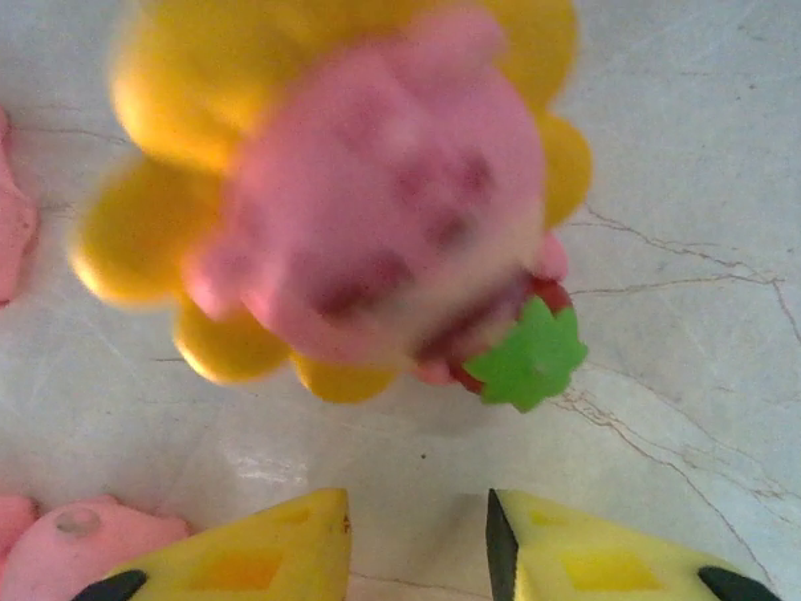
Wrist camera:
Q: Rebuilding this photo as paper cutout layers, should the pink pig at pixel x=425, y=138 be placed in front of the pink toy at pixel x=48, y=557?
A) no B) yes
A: B)
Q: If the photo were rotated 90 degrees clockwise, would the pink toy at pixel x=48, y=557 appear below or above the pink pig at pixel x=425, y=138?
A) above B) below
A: A)
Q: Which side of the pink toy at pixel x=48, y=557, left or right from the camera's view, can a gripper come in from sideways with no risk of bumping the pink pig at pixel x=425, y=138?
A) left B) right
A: A)
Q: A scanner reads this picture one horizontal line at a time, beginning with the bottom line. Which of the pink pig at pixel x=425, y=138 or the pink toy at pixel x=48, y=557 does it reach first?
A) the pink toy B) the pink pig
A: A)
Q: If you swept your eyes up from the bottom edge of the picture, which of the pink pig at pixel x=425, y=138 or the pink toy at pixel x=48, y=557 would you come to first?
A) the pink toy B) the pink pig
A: A)
